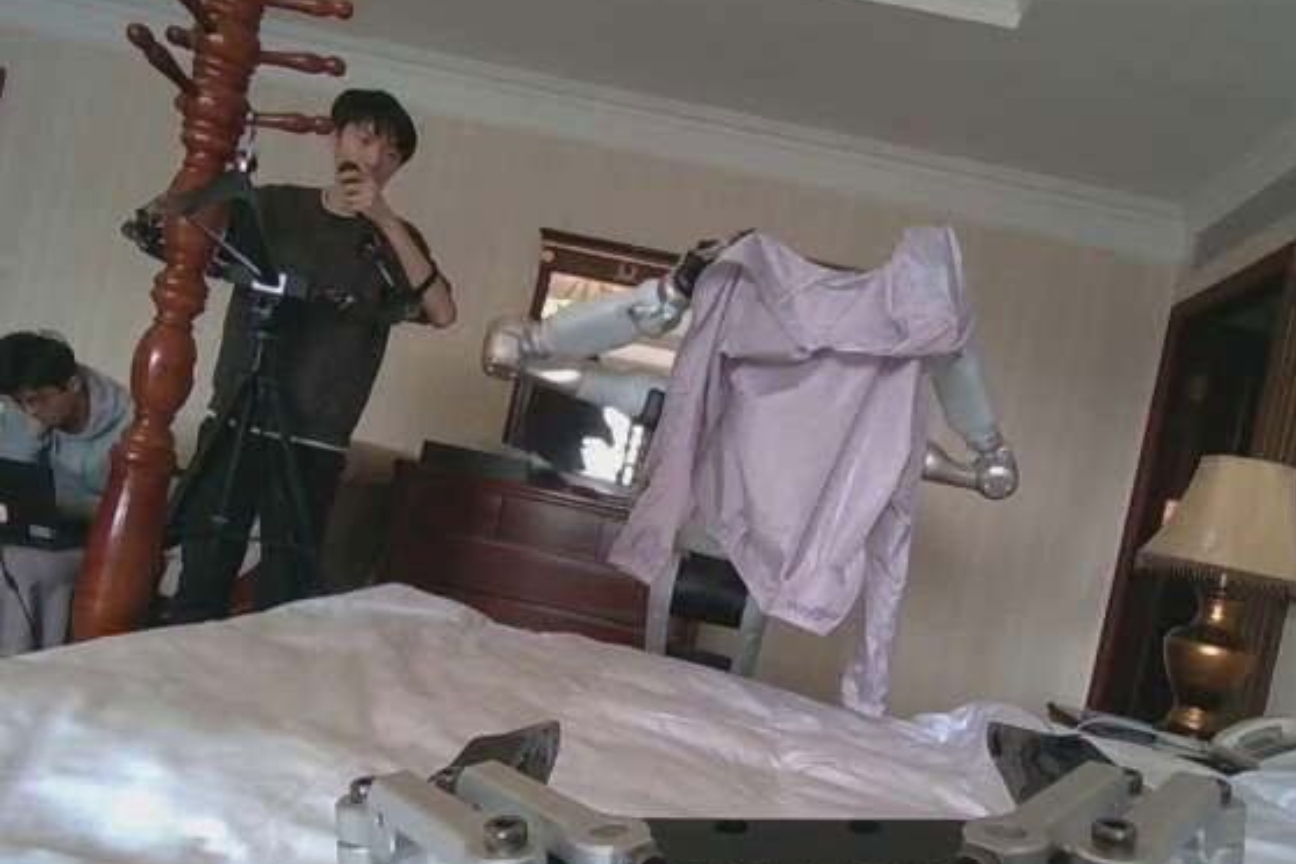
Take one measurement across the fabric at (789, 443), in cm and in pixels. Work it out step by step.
Real size ≈ 42.2 cm
Opposite edges: (663, 415), (917, 473)
Apparent size = √((917 - 663)² + (473 - 415)²) = 261 px
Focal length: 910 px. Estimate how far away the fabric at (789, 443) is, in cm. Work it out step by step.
Depth = focal length × real size / apparent size = 910 × 42.2 / 261 = 147.1 cm
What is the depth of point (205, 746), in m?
0.713
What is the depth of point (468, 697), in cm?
108.6
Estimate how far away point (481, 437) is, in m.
3.725
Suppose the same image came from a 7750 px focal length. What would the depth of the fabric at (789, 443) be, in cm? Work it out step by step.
Depth = focal length × real size / apparent size = 7750 × 42.2 / 261 = 1253.1 cm
